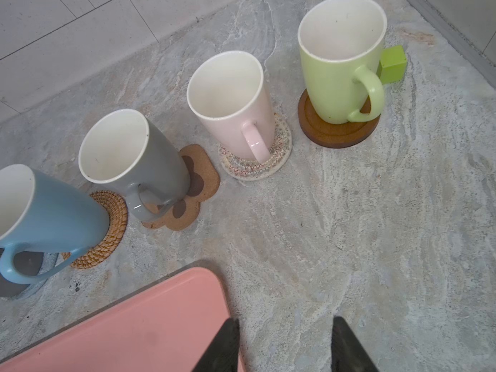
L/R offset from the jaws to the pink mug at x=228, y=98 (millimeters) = left by 65
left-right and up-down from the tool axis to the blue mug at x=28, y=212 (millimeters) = left by 254 and down by 37
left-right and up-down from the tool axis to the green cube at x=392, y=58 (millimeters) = right by 140 and up by 93
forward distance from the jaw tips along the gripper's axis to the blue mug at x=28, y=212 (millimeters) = 142
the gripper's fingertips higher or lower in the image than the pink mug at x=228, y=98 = lower
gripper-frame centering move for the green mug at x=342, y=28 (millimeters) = right by 65 and up by 119
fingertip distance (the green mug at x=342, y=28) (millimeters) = 282
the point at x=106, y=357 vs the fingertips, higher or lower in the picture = lower
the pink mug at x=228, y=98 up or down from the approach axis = up
